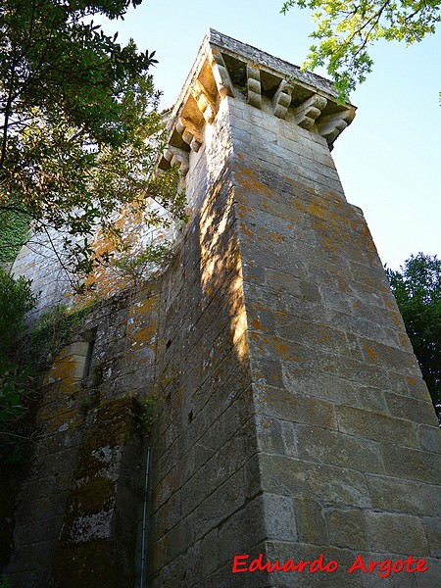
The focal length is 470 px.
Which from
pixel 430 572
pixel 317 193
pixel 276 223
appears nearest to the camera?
pixel 430 572

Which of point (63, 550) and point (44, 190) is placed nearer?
point (63, 550)

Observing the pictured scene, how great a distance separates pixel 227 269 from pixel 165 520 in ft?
7.15

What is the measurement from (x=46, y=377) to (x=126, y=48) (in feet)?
14.6

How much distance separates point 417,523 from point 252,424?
4.02 feet

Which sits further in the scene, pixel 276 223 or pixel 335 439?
pixel 276 223

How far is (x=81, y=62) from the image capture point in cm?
431

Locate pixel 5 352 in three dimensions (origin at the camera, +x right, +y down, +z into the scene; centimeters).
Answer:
(-335, 91, 726)

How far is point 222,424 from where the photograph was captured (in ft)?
10.8

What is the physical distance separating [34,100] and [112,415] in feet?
11.0

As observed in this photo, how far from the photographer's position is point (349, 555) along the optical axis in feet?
8.49

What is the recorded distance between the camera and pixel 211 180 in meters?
5.35

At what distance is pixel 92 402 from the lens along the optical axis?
584 centimetres

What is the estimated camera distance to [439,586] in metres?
2.71

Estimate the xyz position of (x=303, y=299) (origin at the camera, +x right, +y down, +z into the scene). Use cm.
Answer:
(69, 4, 387)

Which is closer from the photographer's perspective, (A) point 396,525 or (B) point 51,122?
(A) point 396,525

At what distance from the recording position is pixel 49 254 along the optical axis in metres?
10.1

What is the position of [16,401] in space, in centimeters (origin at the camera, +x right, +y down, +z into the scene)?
(-164, 86, 374)

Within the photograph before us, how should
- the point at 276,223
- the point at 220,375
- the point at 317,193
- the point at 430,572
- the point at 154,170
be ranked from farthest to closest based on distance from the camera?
the point at 154,170, the point at 317,193, the point at 276,223, the point at 220,375, the point at 430,572

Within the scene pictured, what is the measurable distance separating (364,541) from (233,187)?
314 cm

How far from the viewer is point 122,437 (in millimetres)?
4707

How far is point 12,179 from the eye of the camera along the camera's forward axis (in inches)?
200

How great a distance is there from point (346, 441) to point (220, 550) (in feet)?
3.46
